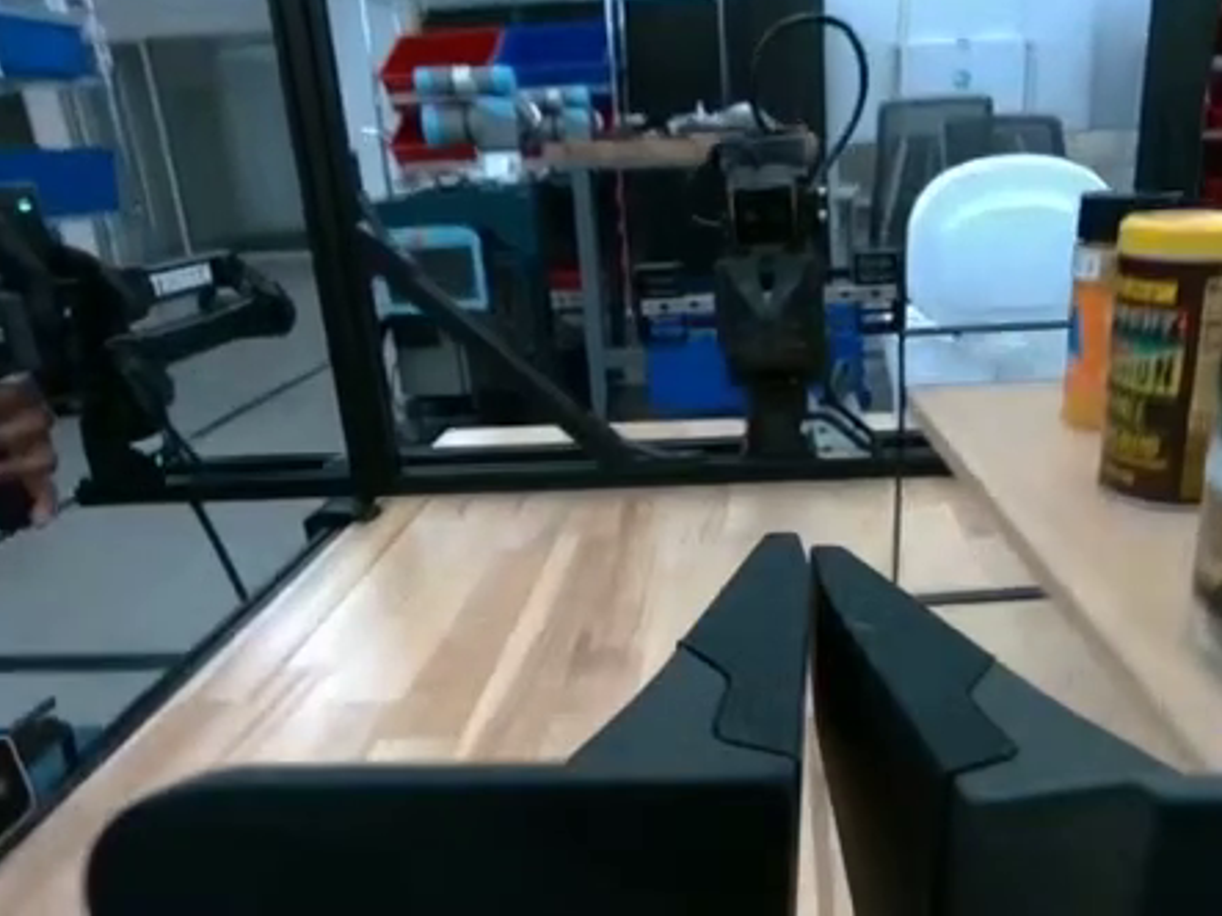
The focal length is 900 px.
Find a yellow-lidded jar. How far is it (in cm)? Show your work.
Location: (1182, 244)
Opposite edges: (1154, 501), (1195, 211)
Apparent size = sqrt((1195 - 1154)**2 + (501 - 211)**2) = 293 px
Real size ~ 10.7 cm
Depth = focal length * real size / apparent size = 900 * 10.7 / 293 = 32.9 cm
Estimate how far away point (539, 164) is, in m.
2.652
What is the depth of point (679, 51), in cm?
349.9
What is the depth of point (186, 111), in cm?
420.0
